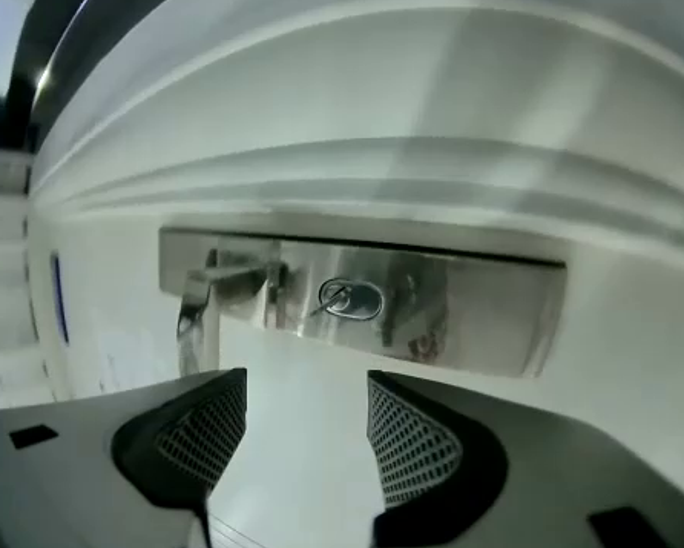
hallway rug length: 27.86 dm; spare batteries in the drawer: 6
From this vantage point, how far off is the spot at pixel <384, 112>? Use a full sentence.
The spot at pixel <384, 112> lies at roughly 9.0 cm from the camera.

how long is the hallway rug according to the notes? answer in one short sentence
the hallway rug is 27.86 dm long.

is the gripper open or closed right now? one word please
open

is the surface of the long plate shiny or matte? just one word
shiny

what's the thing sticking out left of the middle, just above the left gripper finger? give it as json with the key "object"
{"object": "lever handle"}

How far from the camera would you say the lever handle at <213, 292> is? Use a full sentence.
Seen from the camera, the lever handle at <213, 292> lies at a depth of 10.7 cm.

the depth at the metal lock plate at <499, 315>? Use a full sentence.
The metal lock plate at <499, 315> appears at a camera distance of 11.8 cm.

